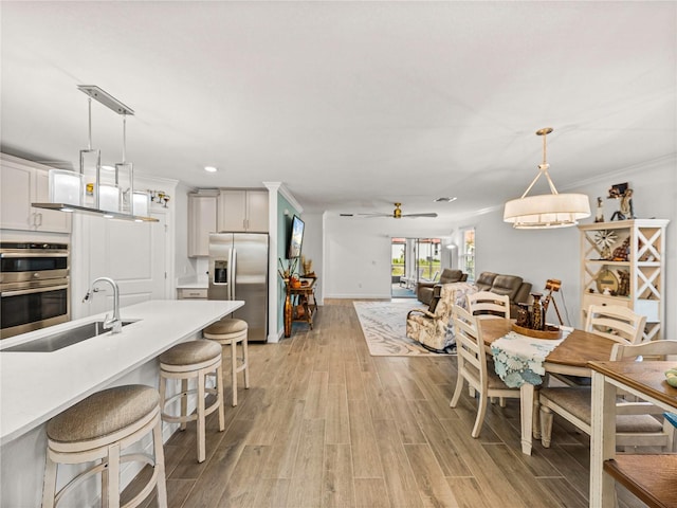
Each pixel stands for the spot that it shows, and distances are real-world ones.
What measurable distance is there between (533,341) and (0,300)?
468 centimetres

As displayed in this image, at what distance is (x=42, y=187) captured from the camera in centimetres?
304

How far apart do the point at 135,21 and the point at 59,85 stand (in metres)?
0.97

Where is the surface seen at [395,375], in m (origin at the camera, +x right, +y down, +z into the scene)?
(0.67, 1.43, 3.36)

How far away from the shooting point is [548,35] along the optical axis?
132cm

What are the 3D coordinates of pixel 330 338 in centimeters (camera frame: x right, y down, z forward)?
(-13, 142, 482)

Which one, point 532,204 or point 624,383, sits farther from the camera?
point 532,204

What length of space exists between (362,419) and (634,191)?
13.8 ft

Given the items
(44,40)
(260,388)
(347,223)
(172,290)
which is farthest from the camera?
(347,223)

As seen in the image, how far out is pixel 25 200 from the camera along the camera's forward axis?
2898mm

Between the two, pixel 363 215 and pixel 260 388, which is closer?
pixel 260 388

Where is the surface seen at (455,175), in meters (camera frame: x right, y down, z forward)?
(1.55, -1.05, 3.78)

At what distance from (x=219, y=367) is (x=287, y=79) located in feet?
6.72

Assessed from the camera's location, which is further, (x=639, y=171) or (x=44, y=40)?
(x=639, y=171)

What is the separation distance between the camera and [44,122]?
2.28m

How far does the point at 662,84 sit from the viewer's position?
171 cm

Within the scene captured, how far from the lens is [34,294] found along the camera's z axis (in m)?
2.91

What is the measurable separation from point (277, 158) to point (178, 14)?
192 cm

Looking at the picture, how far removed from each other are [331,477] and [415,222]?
7.70m

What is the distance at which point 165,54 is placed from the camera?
1.47 metres

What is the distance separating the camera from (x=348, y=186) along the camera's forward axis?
4488mm

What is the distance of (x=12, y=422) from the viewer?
864 millimetres

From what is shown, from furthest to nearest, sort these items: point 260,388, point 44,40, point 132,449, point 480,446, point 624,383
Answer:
point 260,388 → point 480,446 → point 132,449 → point 44,40 → point 624,383
